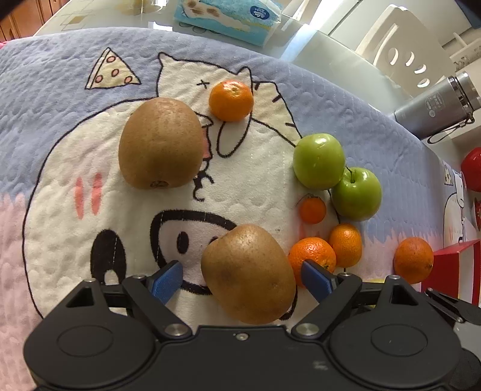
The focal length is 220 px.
Question: If two balls were rolled at equal speed straight from the camera, one to the kiwi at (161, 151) and one to the small orange mandarin at (313, 207), which object would be hit first, the small orange mandarin at (313, 207) or the kiwi?
Answer: The kiwi.

Question: Centered and lined up on top of the kiwi, would the small orange mandarin at (313, 207) extend past both ends of it?
Answer: No.

Question: If you pull the kiwi toward the centre of the photo, on which side of it are you, left or right?
Answer: Right.

Question: For the kiwi to have a larger x coordinate than the small orange mandarin at (313, 207), which way must the x-axis increase across the image: right or left?
Answer: Left.

Question: If both were identical tools, which would look smaller to this wrist camera, the small orange mandarin at (313, 207) or the kiwi?
Answer: The small orange mandarin.

Question: Should a rope on the quilted cloth at (72, 220) be pulled rightwards to centre it in the frame?
Answer: Yes.

